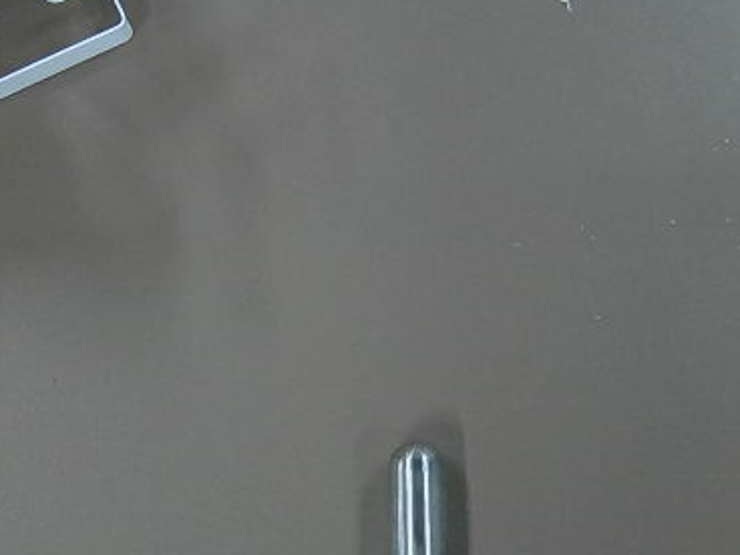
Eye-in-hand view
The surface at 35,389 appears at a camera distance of 41.3 cm.
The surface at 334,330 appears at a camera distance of 41.9 cm.
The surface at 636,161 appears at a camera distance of 43.7 cm.
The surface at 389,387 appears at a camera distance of 41.4 cm.
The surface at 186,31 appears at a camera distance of 44.9 cm.
